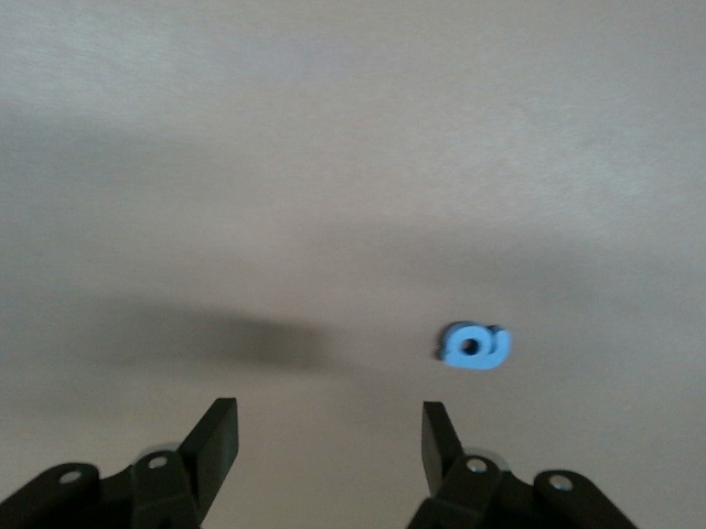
- For the surface at (x=502, y=441) and the surface at (x=601, y=33), which is farther from the camera?
- The surface at (x=502, y=441)
- For the surface at (x=329, y=117) and the surface at (x=632, y=304), which is farther from the camera?
- The surface at (x=632, y=304)
- Please tell me the depth of the surface at (x=557, y=195) as seen from the camera.
- ~21.3 cm
- What is the depth value of the surface at (x=662, y=39)?
- ~20.0 cm
- Looking at this photo, what's the depth of the surface at (x=380, y=363)?
- ~22.5 cm
